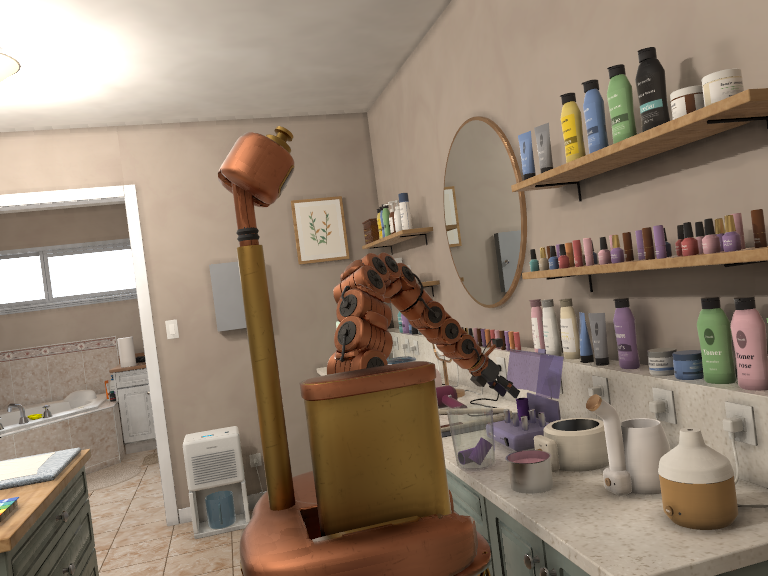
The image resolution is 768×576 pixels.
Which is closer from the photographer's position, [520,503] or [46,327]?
[520,503]

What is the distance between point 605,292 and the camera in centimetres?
185.8

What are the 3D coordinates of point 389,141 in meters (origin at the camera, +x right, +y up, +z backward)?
(0.034, 0.893, -3.809)

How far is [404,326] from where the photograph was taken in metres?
3.691

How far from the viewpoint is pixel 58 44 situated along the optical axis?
2.614 m

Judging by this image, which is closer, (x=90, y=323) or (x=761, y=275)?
(x=761, y=275)

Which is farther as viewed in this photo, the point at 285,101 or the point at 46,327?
the point at 46,327

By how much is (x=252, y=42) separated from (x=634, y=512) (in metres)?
2.499

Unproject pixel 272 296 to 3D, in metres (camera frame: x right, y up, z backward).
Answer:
(-0.722, -0.055, -4.045)

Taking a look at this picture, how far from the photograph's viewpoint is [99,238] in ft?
21.168

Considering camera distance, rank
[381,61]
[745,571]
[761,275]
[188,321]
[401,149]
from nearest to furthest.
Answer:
[745,571]
[761,275]
[381,61]
[401,149]
[188,321]

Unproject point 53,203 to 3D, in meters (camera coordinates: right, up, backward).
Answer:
(-1.981, 0.506, -3.743)

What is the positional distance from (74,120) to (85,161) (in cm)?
25.9

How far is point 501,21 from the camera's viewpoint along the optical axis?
226.6 centimetres

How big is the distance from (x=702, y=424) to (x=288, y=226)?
308.1 cm

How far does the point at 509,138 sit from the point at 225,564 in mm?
2493

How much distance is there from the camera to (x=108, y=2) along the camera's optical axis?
231.8 centimetres

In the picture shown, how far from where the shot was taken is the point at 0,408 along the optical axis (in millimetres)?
6184

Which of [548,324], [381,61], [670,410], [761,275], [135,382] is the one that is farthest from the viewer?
[135,382]

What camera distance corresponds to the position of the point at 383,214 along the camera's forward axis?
3.570 meters

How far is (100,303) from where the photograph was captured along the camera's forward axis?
644.0 centimetres

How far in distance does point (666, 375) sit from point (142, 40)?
7.986 feet

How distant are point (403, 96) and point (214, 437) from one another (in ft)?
7.270
